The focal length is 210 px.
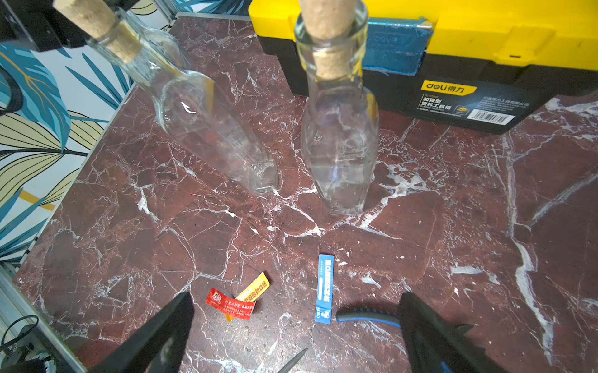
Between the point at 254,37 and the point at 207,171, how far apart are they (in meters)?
0.311

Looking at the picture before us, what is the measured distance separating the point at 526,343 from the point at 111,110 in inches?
35.78

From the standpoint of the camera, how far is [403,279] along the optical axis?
0.271m

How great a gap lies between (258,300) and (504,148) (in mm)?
398

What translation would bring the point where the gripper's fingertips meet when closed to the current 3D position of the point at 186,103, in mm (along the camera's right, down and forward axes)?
(-90, -113, 80)

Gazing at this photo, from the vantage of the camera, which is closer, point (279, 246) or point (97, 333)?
point (279, 246)

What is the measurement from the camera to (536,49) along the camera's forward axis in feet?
0.579

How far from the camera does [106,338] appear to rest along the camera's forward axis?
350mm

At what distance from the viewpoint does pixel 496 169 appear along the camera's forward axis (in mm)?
282

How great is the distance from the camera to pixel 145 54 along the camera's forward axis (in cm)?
14.4

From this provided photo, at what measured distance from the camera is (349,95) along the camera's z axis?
11.0 centimetres

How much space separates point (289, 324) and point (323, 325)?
0.047 metres

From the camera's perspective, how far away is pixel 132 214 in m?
0.414

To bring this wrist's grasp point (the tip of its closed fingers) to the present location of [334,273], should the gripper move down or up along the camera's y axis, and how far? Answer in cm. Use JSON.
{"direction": "down", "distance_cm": 6.7}

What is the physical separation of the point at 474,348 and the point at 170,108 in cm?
21.9

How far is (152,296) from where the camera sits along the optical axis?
1.152ft

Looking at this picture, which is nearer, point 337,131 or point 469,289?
point 337,131

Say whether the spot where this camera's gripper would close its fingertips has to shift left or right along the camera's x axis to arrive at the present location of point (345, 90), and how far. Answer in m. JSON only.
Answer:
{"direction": "right", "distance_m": 0.026}

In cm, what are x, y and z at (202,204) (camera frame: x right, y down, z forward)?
(-16.4, 3.4, 38.1)

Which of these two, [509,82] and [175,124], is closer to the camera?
[175,124]

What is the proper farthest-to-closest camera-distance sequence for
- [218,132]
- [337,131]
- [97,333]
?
[97,333] → [218,132] → [337,131]

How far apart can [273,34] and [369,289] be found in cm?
33.5

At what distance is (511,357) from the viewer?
226 millimetres

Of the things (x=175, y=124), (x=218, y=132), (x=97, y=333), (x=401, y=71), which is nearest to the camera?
(x=175, y=124)

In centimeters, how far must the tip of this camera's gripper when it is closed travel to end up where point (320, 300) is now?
21.7

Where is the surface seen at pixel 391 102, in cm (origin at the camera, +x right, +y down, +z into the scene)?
(14.6, -11.4, 31.5)

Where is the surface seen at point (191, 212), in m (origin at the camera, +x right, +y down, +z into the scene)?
(-0.186, 0.048, 0.382)
